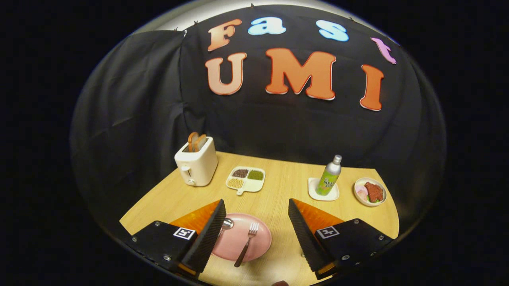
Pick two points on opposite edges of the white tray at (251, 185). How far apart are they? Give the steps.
Physical size ~ 16.6 cm
Opposite edges: (226, 179), (263, 183)
Size in pixels = sqrt((263 - 226)**2 + (183 - 179)**2) = 37 px
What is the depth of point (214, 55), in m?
0.588
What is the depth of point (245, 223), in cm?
34.7
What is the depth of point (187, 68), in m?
0.655
